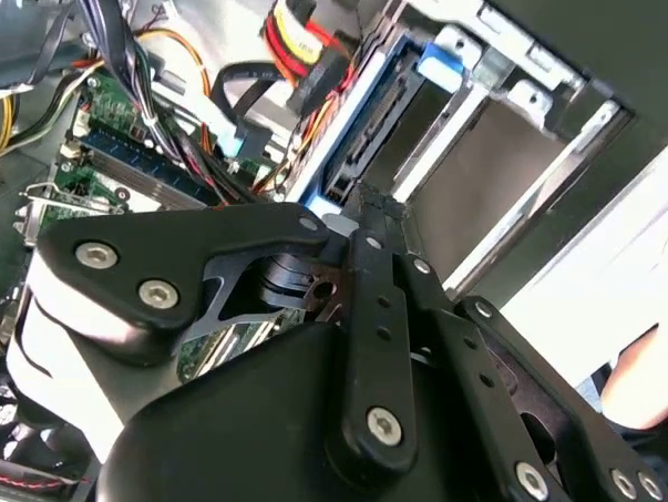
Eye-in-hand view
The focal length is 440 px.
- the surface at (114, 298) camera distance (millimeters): 67
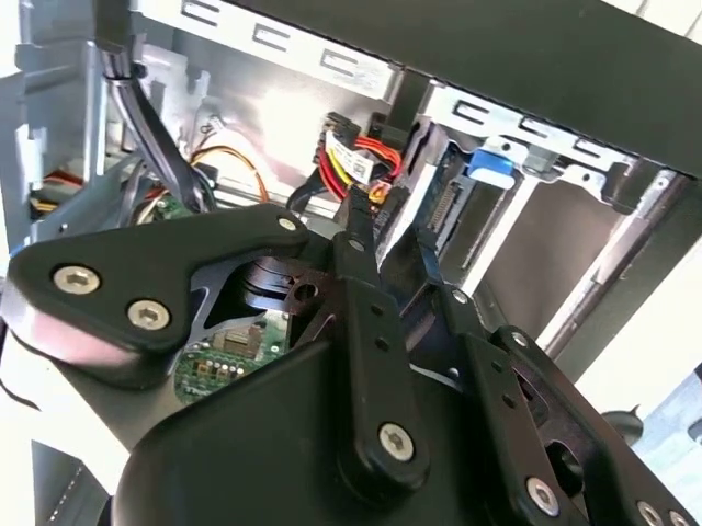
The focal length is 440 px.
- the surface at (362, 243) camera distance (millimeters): 123
